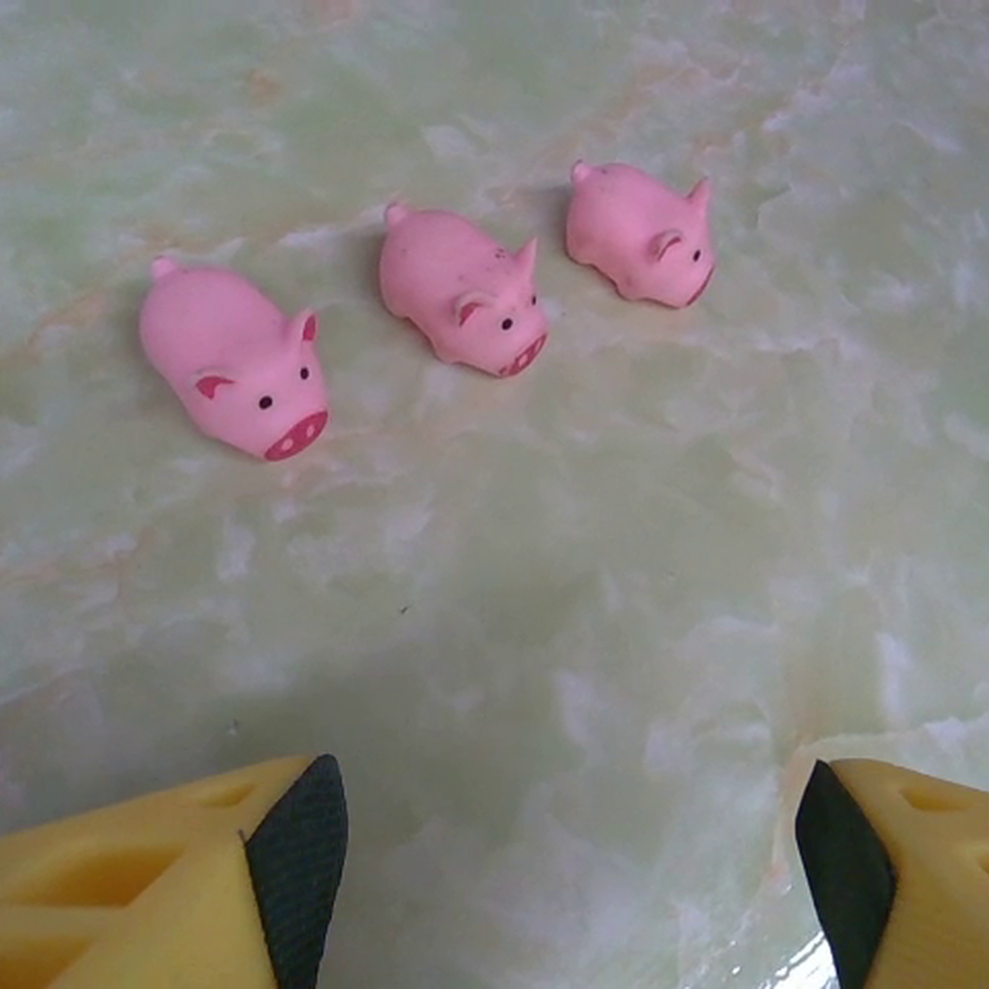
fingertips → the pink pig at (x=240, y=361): 12 centimeters
